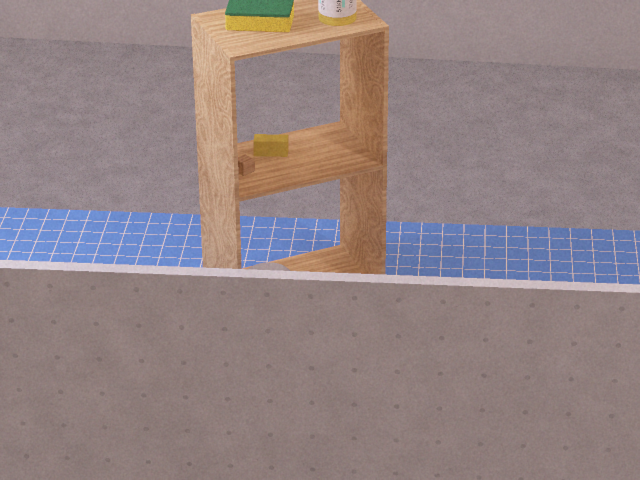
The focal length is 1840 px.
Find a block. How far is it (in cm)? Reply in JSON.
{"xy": [270, 145], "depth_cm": 308.1}
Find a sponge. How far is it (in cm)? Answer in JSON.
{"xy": [259, 15], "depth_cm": 290.3}
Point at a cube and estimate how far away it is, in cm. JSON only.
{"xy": [245, 165], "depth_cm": 302.7}
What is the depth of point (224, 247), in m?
3.085
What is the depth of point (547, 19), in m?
5.423
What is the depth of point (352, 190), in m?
3.216
